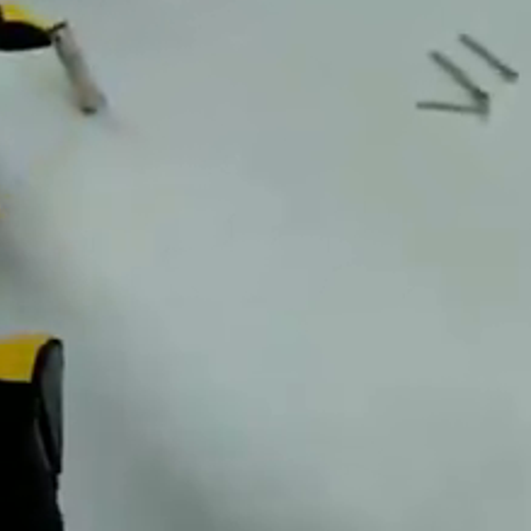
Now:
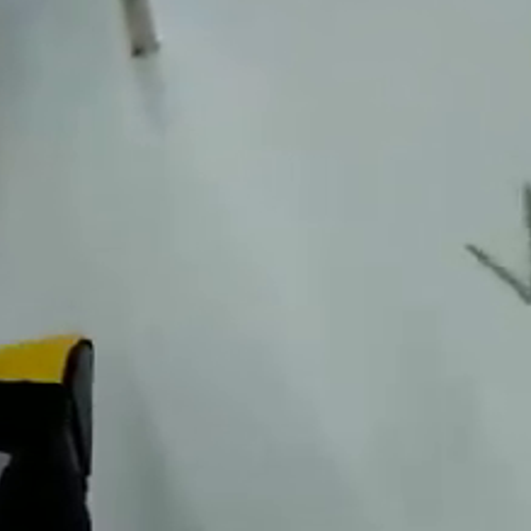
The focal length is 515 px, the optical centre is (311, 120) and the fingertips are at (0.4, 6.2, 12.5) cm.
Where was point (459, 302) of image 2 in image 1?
[424, 145]
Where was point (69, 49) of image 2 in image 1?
[33, 136]
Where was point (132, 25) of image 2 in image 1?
[76, 87]
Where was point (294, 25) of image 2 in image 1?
[201, 39]
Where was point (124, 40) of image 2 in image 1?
[73, 106]
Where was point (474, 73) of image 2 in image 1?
[351, 8]
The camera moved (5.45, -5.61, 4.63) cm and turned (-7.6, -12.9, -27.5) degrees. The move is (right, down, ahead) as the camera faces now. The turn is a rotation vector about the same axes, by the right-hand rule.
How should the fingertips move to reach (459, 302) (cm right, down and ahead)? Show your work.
Match in image 1: (424, 145)
Lens distortion: too large to triangulate
Depth by eye: about 19.6 cm
Right of the camera: about 6.1 cm
Down from the camera: about 7.5 cm
Offset = (right, down, depth) - fingertips = (6.1, 7.5, 19.6) - (0.4, 6.2, 12.5) = (5.7, 1.3, 7.1) cm
Would closing now pinch that exact spot? no
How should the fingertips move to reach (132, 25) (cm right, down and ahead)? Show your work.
Match in image 1: (76, 87)
Lens distortion: large, but it has little effect on this depth
Corrected for the turn = (76, 87) rotated by (7.6, 12.9, 27.5) degrees = (251, -51)
Parallax in x = 251 - 132 = 119 px
Pixels from centre = 251 - 311 = -60 px
Depth = (focal length * move right - pixels from centre * move ahead) / parallax = (515 * 5.45 - (-60) * 4.63) / 119 = (2806.75 - (-277.8)) / 119 = 3084.55 / 119 = 25.9 cm
Right of the camera: about -9.6 cm
Down from the camera: about -5.1 cm
Offset = (right, down, depth) - fingertips = (-9.6, -5.1, 25.9) - (0.4, 6.2, 12.5) = (-10.0, -11.3, 13.4) cm
Would closing now pinch that exact spot? no
